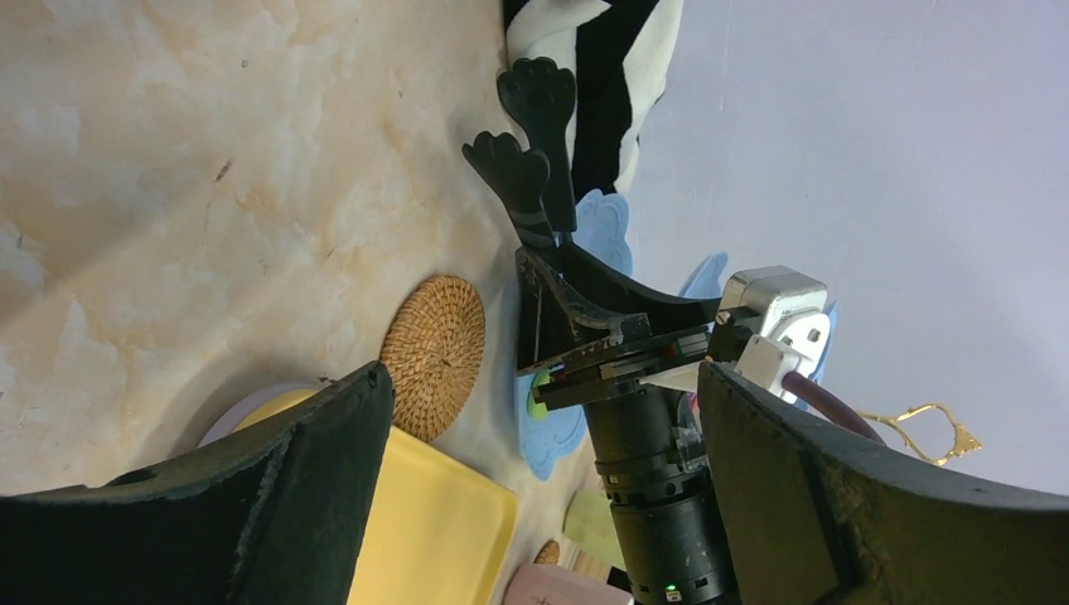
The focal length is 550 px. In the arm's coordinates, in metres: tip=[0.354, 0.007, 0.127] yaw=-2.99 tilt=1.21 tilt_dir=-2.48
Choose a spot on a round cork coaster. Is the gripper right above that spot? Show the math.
Round cork coaster: pixel (435, 337)
Where the gripper would land: (249, 306)
Offset right in the image ≈ 0.102 m
Offset up in the image ≈ -0.058 m
Image right, in the arm's axes = (cos(yaw), sin(yaw)) = (cos(-2.99), sin(-2.99)) = (-0.989, -0.151)
Image up, in the arm's axes = (-sin(yaw), cos(yaw)) = (0.151, -0.989)
Move = offset right × image right + offset up × image up = 0.102 × (-0.989, -0.151) + (-0.058) × (0.151, -0.989) = (-0.110, 0.042) m
New position = tip + move = (0.354, 0.007) + (-0.110, 0.042) = (0.244, 0.049) m
Length of the move = √((-0.110)² + 0.042²) = 0.118 m
Lined up (within 0.02 m)? 0.118 ≥ 0.02, so no
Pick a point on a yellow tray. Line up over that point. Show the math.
Yellow tray: pixel (443, 511)
Where the gripper would land: (249, 306)
Offset right in the image ≈ 0.098 m
Offset up in the image ≈ -0.179 m
Image right, in the arm's axes = (cos(yaw), sin(yaw)) = (cos(-2.99), sin(-2.99)) = (-0.989, -0.151)
Image up, in the arm's axes = (-sin(yaw), cos(yaw)) = (0.151, -0.989)
Move = offset right × image right + offset up × image up = 0.098 × (-0.989, -0.151) + (-0.179) × (0.151, -0.989) = (-0.124, 0.162) m
New position = tip + move = (0.354, 0.007) + (-0.124, 0.162) = (0.230, 0.169) m
Length of the move = √((-0.124)² + 0.162²) = 0.204 m
Lined up already (within 0.02 m)? 0.204 ≥ 0.02, so no
